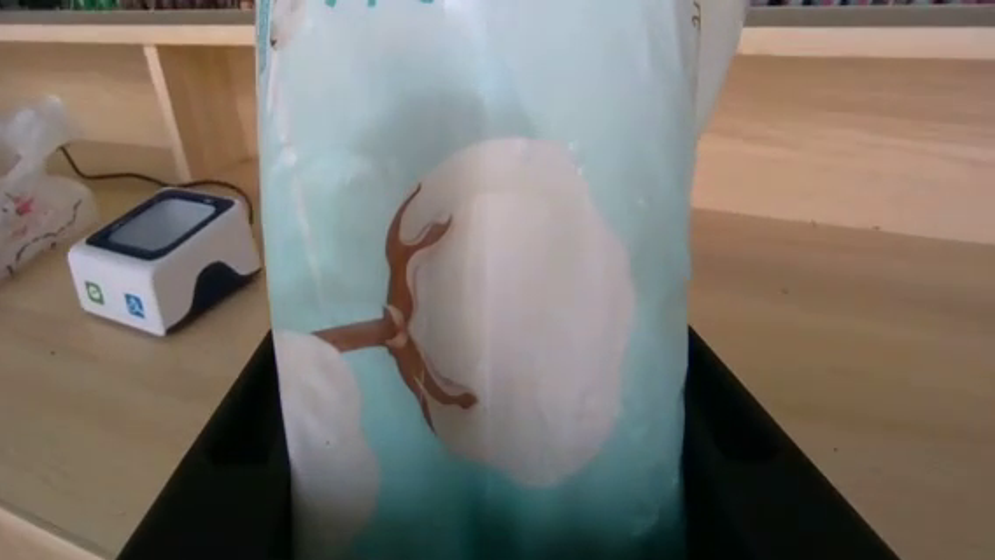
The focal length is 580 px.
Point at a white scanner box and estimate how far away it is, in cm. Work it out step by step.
Location: (172, 256)
Endpoints: (87, 311), (244, 212)
Size in pixels = √((244 - 87)² + (311 - 212)²) = 186 px
Real size ≈ 14.5 cm
Depth = focal length × real size / size in pixels = 580 × 14.5 / 186 = 45.2 cm
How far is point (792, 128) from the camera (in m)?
0.500
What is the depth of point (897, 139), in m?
0.474
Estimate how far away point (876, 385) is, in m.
0.375
